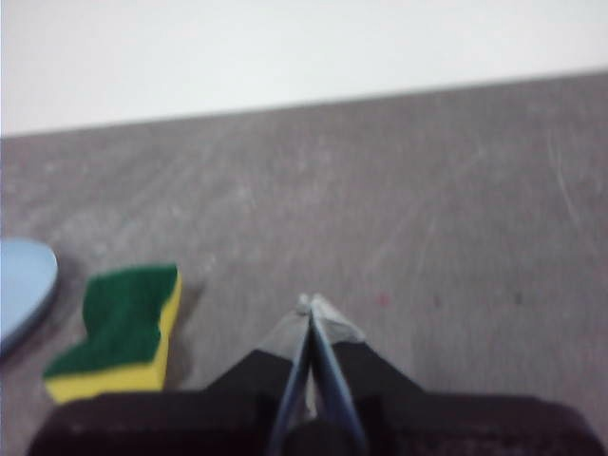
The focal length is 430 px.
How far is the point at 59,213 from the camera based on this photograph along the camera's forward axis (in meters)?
0.516

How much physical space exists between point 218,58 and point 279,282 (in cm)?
53.8

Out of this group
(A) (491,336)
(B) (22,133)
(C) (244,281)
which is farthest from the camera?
(B) (22,133)

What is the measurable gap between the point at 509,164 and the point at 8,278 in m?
0.504

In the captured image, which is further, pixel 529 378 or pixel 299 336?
pixel 529 378

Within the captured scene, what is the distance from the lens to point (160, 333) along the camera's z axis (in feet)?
0.903

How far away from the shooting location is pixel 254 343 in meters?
0.293

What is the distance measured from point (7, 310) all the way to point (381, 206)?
34.0cm

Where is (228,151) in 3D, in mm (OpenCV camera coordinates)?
(-119, -108, 611)

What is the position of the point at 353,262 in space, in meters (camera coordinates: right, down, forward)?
(0.035, 0.030, 0.352)

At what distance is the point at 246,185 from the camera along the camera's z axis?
0.506 m

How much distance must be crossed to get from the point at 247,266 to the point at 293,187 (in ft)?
0.469

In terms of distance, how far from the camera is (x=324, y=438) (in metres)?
0.076

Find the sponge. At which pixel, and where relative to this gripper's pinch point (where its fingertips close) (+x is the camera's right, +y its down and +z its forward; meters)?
(122, 331), offset (-0.120, 0.040, 0.140)

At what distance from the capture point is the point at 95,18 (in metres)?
0.726

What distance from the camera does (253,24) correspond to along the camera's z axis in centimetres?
70.7

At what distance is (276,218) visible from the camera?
431mm

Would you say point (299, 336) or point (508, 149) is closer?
point (299, 336)
